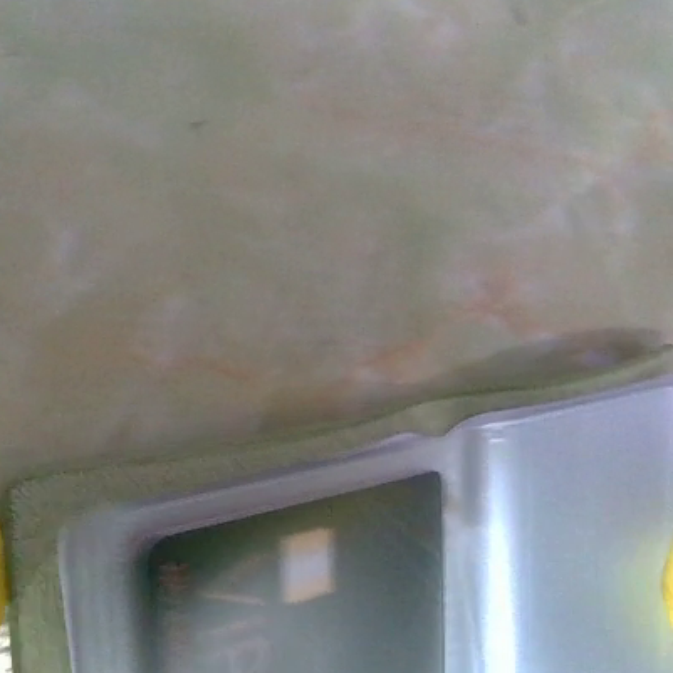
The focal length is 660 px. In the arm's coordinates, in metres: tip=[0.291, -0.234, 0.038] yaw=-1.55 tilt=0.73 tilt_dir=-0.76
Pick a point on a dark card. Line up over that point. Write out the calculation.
Dark card: pixel (302, 608)
Going straight down, the gripper lands at: (279, 485)
Gap right in the picture ≈ 0.005 m
Gap up in the picture ≈ -0.022 m
Picture right, in the arm's axes = (cos(yaw), sin(yaw)) = (cos(-1.55), sin(-1.55)) = (0.021, -1.000)
Picture up, in the arm's axes = (-sin(yaw), cos(yaw)) = (1.000, 0.021)
Move = gap right × picture right + gap up × picture up = 0.005 × (0.021, -1.000) + (-0.022) × (1.000, 0.021) = (-0.022, -0.005) m
Target = tip + move = (0.291, -0.234) + (-0.022, -0.005) = (0.269, -0.239) m
Distance to move = √((-0.022)² + (-0.005)²) = 0.023 m
Lined up already (within 0.02 m)? 0.023 ≥ 0.02, so no
